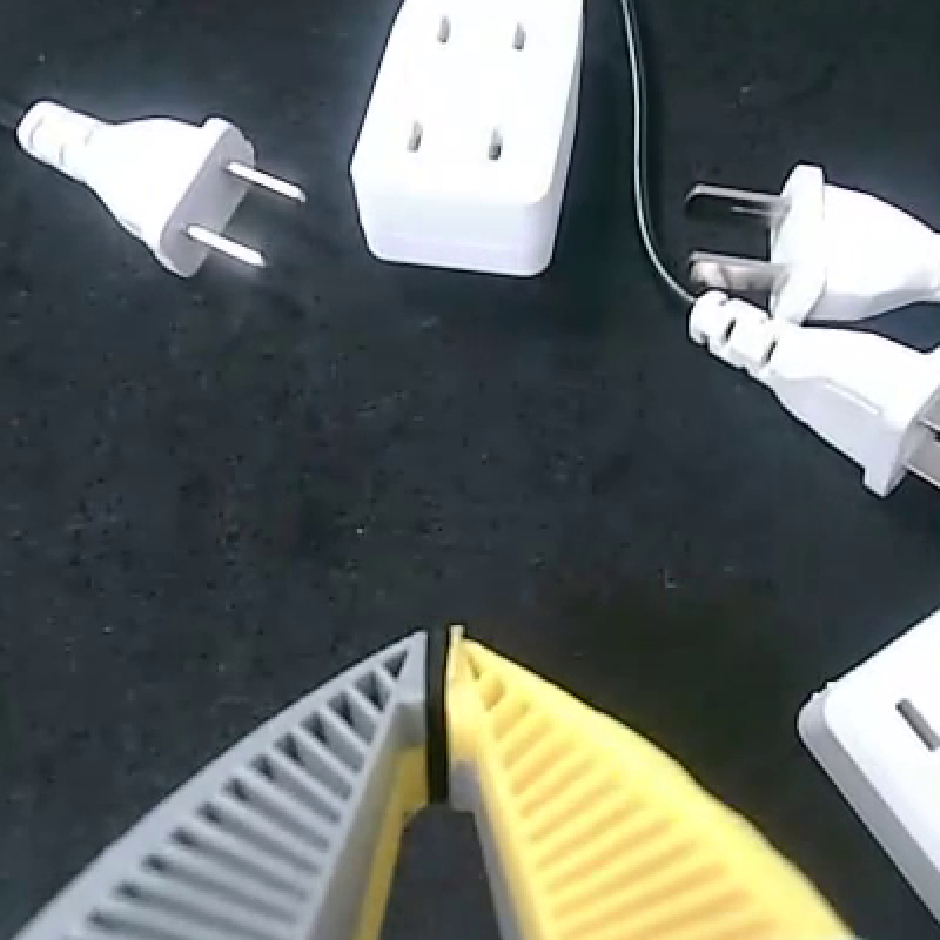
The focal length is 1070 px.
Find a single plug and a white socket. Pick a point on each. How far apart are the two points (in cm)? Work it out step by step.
Single plug: pixel (153, 175), depth ≈ 16.8 cm
White socket: pixel (466, 116), depth ≈ 15.7 cm
Difference in the image plane ≈ 5.0 cm
Depth difference = 16.8 - 15.7 = 1.1 cm
Total distance = sqrt(difference in the image plane^2 + depth difference^2) = sqrt(5.0^2 + 1.1^2) = 5.1 cm
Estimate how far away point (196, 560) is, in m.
0.162
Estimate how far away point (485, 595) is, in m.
0.158
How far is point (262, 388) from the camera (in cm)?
17.0
